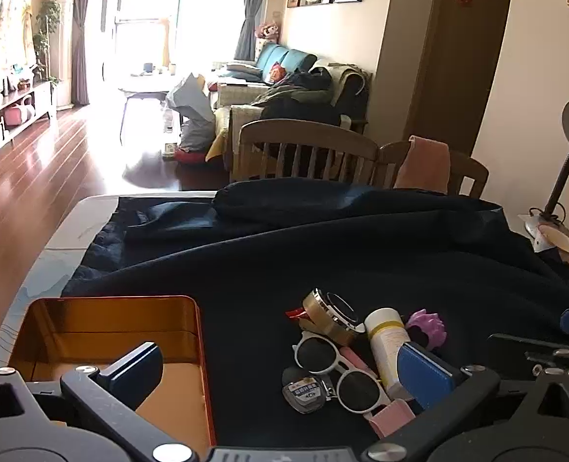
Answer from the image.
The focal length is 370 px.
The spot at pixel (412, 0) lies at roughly 180.8 cm from the camera.
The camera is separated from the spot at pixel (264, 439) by 29.7 cm.
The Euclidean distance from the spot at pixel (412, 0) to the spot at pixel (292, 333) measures 220.2 cm.
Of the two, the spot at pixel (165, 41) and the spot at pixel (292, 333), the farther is the spot at pixel (165, 41).
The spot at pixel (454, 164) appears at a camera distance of 119.8 cm.
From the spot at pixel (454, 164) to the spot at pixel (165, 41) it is 405.0 cm.
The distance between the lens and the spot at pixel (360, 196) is 63.1 cm.
